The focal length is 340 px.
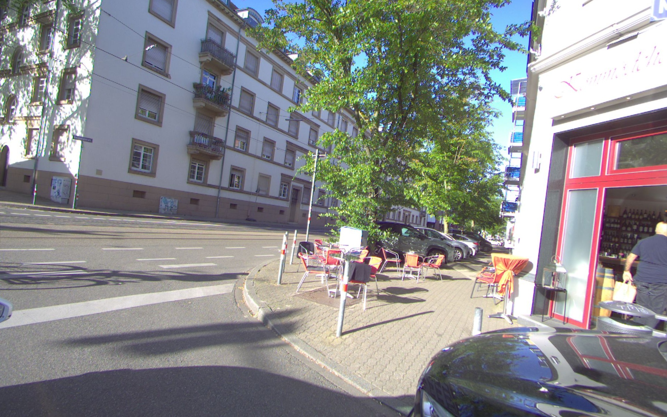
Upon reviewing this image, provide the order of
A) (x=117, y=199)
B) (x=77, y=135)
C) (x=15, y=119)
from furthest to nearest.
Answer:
(x=15, y=119), (x=117, y=199), (x=77, y=135)

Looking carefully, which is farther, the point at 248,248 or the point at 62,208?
the point at 62,208

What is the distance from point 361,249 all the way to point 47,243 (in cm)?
789

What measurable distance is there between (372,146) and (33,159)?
2214 centimetres

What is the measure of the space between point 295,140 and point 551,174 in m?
31.4

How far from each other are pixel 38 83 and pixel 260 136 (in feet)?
49.7

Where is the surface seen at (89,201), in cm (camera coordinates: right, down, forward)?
(-1364, -89, 1907)

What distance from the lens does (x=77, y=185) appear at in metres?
17.1

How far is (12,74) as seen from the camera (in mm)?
23267

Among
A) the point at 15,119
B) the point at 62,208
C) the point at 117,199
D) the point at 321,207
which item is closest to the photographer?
the point at 62,208

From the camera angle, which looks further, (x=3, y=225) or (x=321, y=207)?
(x=321, y=207)

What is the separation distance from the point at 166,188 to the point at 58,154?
594cm

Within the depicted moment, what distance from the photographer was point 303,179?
37.7 meters

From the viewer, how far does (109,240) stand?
9.68 m

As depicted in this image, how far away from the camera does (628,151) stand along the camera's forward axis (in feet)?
20.5

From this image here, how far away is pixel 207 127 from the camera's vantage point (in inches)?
1015

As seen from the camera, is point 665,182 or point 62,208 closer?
point 665,182

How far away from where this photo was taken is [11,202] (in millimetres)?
15911

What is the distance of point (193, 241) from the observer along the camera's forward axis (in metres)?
12.2

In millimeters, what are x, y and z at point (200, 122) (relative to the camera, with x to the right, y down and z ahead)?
(-9896, -6771, 25210)

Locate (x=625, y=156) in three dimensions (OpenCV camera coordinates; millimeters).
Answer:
(5589, -1131, 6594)

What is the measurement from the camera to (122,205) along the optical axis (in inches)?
815

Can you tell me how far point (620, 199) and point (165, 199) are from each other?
2376cm
